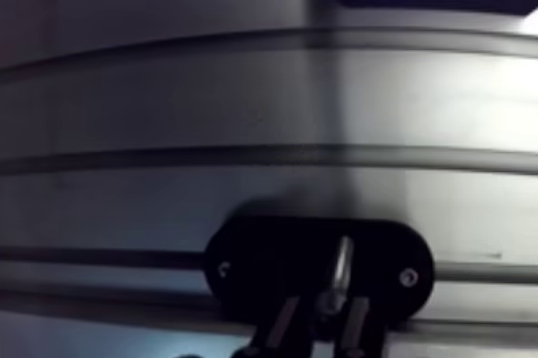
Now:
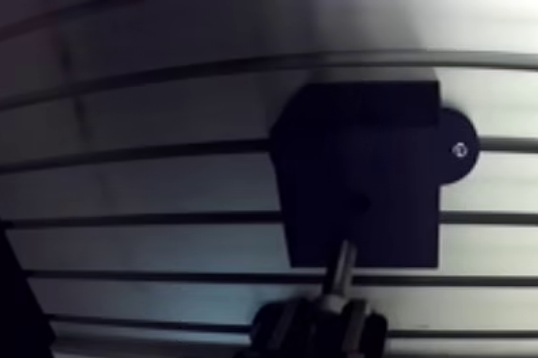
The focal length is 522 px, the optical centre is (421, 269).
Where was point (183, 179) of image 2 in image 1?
out of view
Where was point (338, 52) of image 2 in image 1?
out of view
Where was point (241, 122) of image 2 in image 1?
out of view
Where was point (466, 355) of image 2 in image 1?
out of view
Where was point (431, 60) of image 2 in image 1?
out of view
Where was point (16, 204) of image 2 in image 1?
out of view
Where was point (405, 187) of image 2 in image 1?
out of view
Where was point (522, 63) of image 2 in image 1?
out of view
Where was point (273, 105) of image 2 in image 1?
out of view
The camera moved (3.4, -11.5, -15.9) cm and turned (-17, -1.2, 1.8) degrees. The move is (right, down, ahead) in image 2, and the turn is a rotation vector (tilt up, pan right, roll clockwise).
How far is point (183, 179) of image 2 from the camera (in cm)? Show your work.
Match in image 1: out of view, so can't triangulate
Depth by eye: about 30.3 cm
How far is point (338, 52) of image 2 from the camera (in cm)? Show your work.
Match in image 1: out of view, so can't triangulate
Depth by eye: about 26.0 cm
